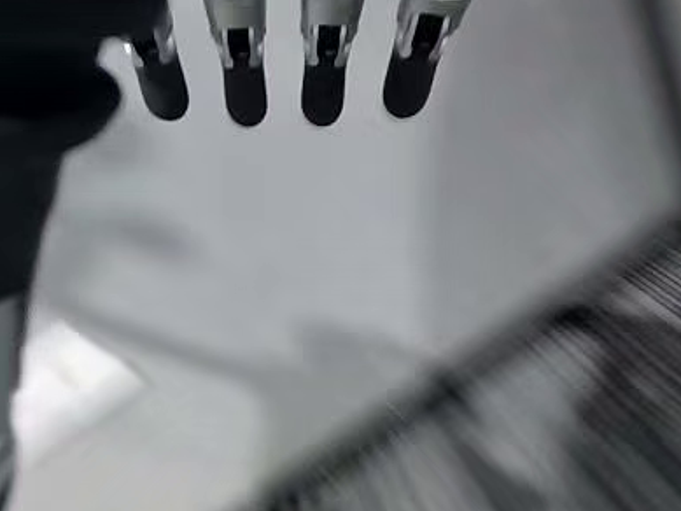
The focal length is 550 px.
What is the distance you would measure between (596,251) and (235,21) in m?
0.755

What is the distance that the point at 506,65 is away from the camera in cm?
64.5

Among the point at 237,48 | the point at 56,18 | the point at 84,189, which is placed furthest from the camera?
the point at 84,189

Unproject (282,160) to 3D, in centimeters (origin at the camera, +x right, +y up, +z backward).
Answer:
(-6.4, 10.5, -59.8)

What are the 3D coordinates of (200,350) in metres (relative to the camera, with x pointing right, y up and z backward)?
(-0.171, -0.116, -0.665)

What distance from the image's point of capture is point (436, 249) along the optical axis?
721 mm

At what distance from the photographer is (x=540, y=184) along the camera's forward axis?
0.733m

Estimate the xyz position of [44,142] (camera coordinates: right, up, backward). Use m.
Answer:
(-0.044, 0.017, -0.078)

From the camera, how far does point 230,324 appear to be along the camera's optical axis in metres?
0.663

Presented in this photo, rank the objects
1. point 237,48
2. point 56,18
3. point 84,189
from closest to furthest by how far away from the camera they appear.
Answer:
1. point 56,18
2. point 237,48
3. point 84,189

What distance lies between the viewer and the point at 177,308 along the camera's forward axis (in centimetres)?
62.9

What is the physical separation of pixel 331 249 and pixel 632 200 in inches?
16.81

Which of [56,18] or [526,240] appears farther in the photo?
[526,240]

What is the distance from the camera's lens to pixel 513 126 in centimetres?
68.3

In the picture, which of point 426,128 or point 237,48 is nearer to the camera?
point 237,48

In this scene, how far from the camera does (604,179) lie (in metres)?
0.765

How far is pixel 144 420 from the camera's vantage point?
2.227 ft

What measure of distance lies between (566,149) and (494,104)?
0.128m

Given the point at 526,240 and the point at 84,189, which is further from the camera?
the point at 526,240

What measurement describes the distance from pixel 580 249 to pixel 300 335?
403 millimetres

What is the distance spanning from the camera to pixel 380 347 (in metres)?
0.755

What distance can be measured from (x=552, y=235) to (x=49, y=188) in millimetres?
755

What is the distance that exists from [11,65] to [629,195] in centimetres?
84.3
